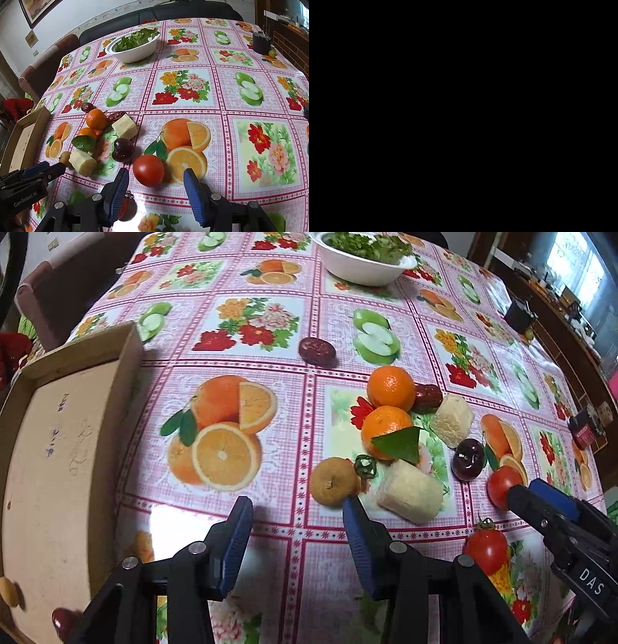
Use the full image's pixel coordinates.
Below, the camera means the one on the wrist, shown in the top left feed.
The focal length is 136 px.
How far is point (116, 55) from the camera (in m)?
0.276
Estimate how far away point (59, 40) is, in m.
1.252
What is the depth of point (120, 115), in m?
0.196
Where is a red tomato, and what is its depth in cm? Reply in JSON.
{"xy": [148, 171], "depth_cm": 13.1}
